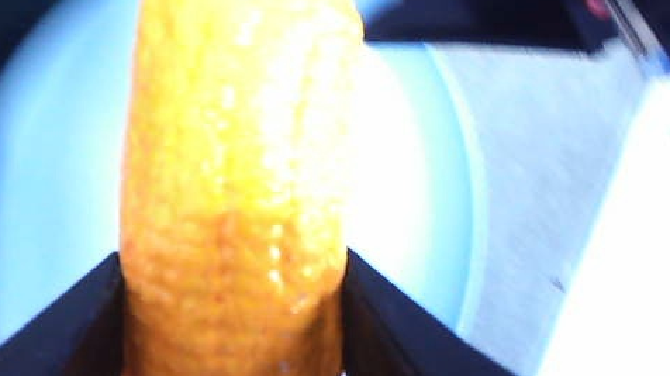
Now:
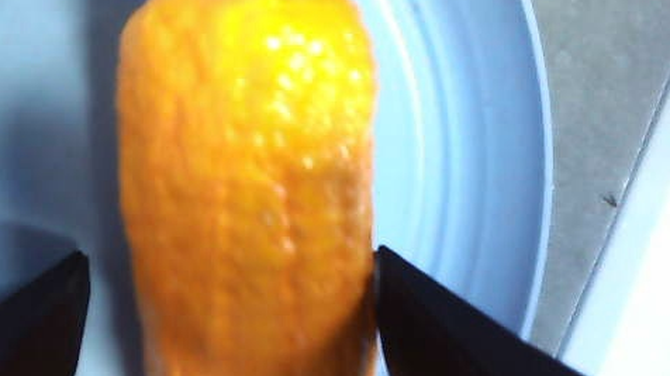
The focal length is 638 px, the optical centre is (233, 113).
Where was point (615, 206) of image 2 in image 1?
[561, 288]
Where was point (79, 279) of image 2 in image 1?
on the gripper
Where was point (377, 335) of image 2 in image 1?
on the gripper
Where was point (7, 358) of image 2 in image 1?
on the gripper
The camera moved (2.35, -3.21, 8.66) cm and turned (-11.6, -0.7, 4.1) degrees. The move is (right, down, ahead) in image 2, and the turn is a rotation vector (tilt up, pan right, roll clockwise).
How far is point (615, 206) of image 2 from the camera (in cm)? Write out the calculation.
Same point in image 1: (561, 288)
Lens distortion: small
With the camera's turn undone = (561, 288) rotated by (11.6, 0.7, -4.1) degrees = (568, 132)
Disparity in y = 132 − 206 = -74 px
Pixels from centre = 132 − 113 = 19 px
Depth = (focal length × move down − pixels from centre × move ahead) / disparity = (638 × (-3.21) − 19 × 8.66) / (-74) = (-2047.98 − 164.54) / (-74) = -2212.52 / (-74) = 29.9 cm
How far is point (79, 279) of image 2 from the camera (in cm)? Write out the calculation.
Same point in image 1: it moves with the camera, so can't triangulate
Depth by eye ≈ 11.4 cm
